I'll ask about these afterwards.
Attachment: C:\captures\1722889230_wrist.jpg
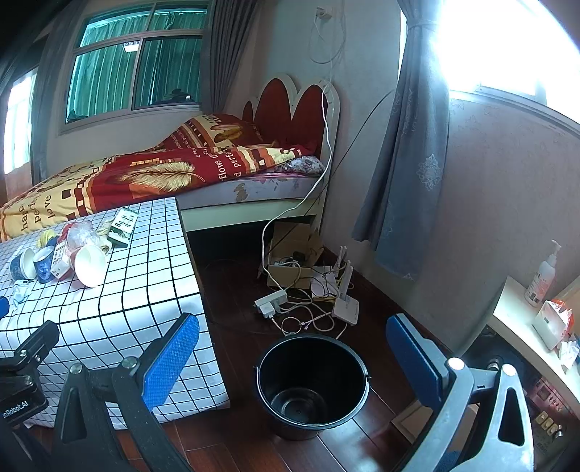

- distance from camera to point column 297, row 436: 413mm.
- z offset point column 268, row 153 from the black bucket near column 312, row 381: 345mm.
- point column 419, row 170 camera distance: 521mm.
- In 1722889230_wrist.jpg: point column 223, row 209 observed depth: 883mm.
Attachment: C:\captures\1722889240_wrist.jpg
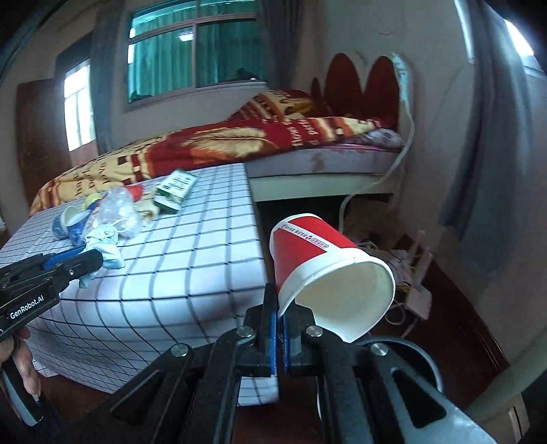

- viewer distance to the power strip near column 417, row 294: 630mm.
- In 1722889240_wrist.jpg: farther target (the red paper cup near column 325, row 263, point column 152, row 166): Point column 152, row 166.
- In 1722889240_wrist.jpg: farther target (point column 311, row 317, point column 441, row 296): Point column 441, row 296.
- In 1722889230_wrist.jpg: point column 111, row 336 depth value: 241mm.
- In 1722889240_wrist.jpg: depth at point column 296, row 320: 90mm.
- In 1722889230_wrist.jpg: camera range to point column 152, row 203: 630mm.
